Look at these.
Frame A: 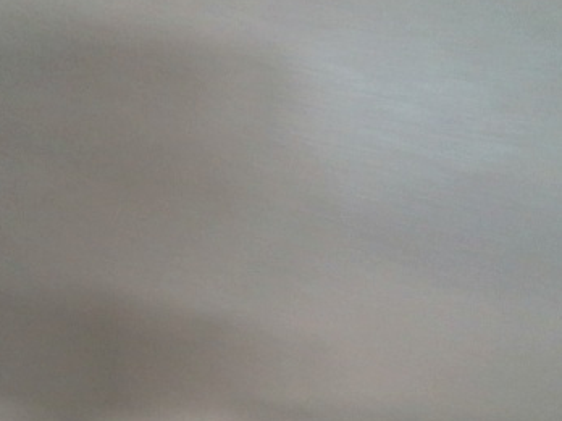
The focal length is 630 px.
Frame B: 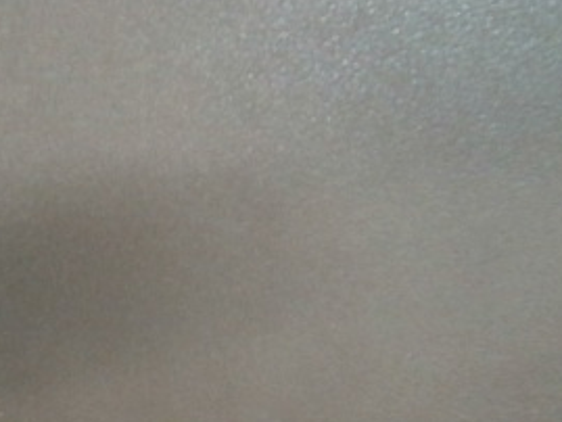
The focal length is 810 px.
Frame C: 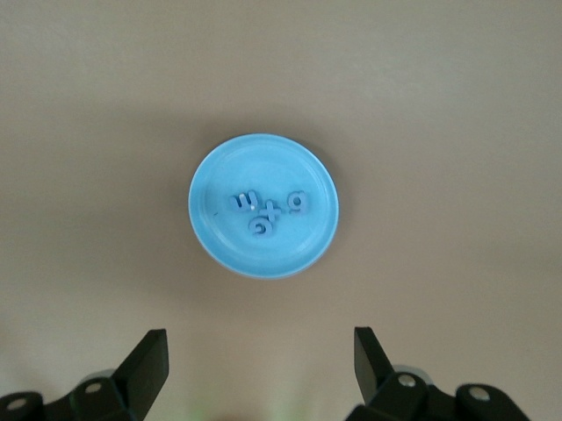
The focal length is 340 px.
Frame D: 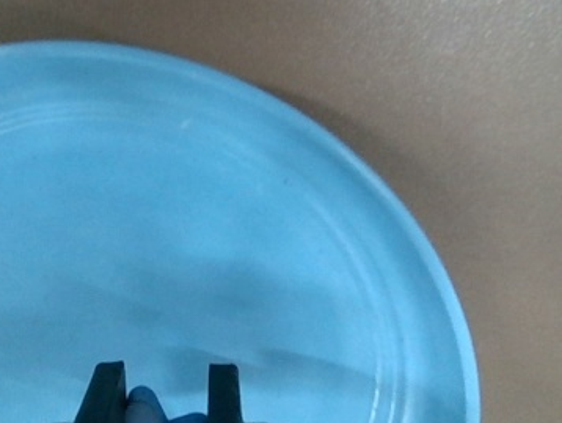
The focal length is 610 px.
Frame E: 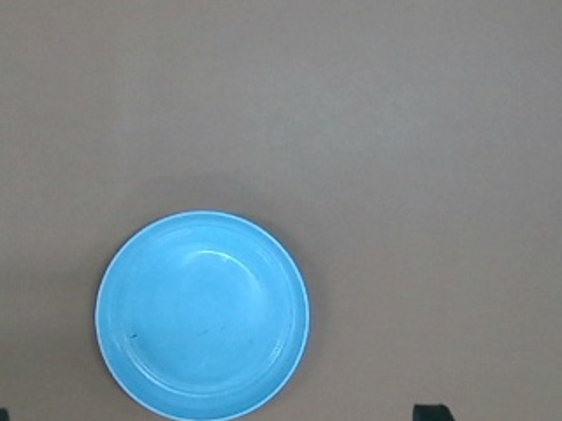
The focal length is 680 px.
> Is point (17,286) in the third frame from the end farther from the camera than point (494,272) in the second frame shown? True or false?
True.
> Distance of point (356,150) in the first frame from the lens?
201 mm.
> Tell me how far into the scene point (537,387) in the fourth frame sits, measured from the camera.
182 mm.
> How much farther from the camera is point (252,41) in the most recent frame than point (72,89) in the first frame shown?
460 mm.
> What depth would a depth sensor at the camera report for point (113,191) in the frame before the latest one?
157 mm.
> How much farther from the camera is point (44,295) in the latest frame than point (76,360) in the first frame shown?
443 mm.
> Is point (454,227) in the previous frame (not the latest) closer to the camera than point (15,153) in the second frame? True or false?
False.
